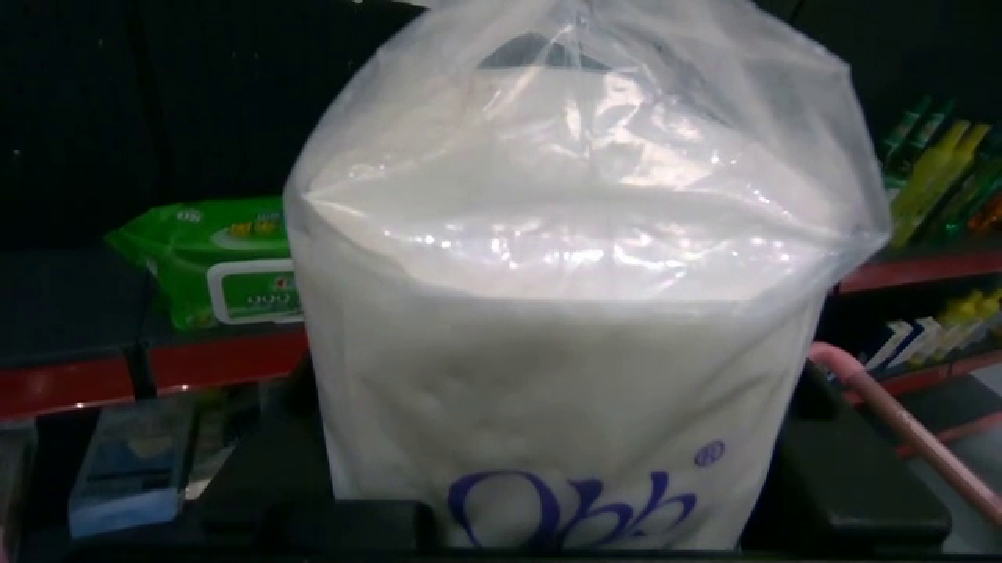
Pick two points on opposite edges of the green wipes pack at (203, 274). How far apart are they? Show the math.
True span ≈ 9.6 cm
Edges: (197, 203), (208, 326)
Span in the image = √((208 - 197)² + (326 - 203)²) = 123 px
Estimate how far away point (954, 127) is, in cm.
68.0
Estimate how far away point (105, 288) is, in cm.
43.7
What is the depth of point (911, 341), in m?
1.05
